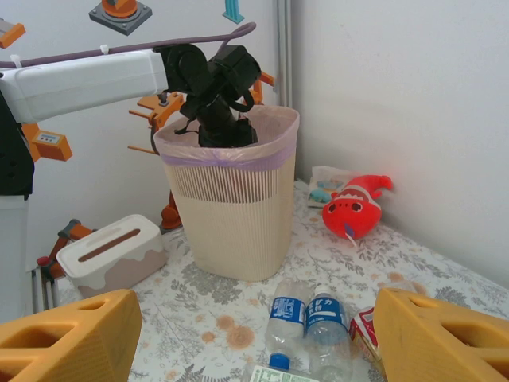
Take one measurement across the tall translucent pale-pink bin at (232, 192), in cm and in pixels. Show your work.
Physical span: about 22.5 cm
Edge pixels: (171, 187), (292, 195)
Span in pixels = sqrt((292 - 171)^2 + (195 - 187)^2) = 121 px
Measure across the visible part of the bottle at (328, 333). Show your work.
Physical span: about 6.3 cm
Edge pixels: (306, 335), (347, 332)
Span in pixels = sqrt((347 - 306)^2 + (335 - 332)^2) = 41 px
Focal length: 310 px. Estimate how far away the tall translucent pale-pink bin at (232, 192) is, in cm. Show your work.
Depth = focal length * physical span / span in pixels = 310 * 22.5 / 121 = 57.6 cm
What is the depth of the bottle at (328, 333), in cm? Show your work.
Depth = focal length * physical span / span in pixels = 310 * 6.3 / 41 = 47.6 cm
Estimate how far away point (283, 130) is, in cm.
65.5
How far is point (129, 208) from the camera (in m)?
0.805
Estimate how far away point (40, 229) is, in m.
0.703
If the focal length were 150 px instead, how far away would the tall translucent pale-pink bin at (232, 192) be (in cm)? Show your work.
Depth = focal length * physical span / span in pixels = 150 * 22.5 / 121 = 27.9 cm
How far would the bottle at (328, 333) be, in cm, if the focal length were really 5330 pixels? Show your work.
Depth = focal length * physical span / span in pixels = 5330 * 6.3 / 41 = 819.0 cm
